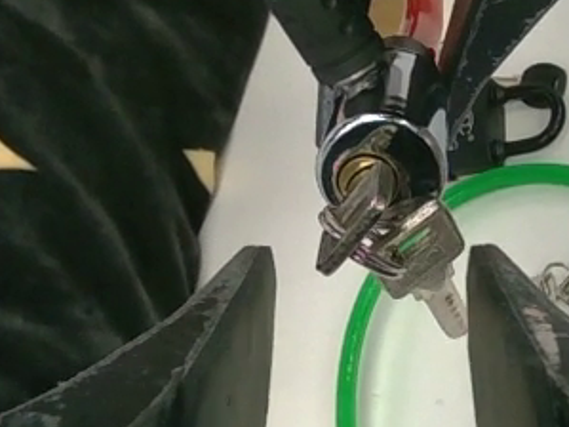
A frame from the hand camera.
Prompt: Identify the one closer to the camera: the point at (4, 309) or the point at (284, 69).
1. the point at (4, 309) 2. the point at (284, 69)
Response: 1. the point at (4, 309)

Prompt: Camera distance of the point at (501, 50)?
1. 18 centimetres 2. 4 centimetres 3. 2 centimetres 4. 8 centimetres
Response: 1. 18 centimetres

Prompt: From where this photo was taken, how far away is the point at (48, 8)?
1. 54 centimetres 2. 238 centimetres 3. 114 centimetres
Response: 1. 54 centimetres

Prompt: Next: the point at (307, 50) or the point at (52, 191), which is closer to the camera?
1. the point at (307, 50) 2. the point at (52, 191)
Response: 1. the point at (307, 50)

Prompt: Can you tell how far the point at (488, 35) is from the camera?
1. 17 centimetres 2. 11 centimetres
Response: 1. 17 centimetres

Prompt: What distance separates the point at (4, 309) from the point at (501, 50)?
1. 139 centimetres 2. 41 centimetres 3. 76 centimetres 4. 256 centimetres
Response: 2. 41 centimetres

Prompt: Please estimate how far the point at (52, 191) lies from the point at (48, 8).
1. 6 centimetres 2. 3 centimetres 3. 12 centimetres
Response: 3. 12 centimetres

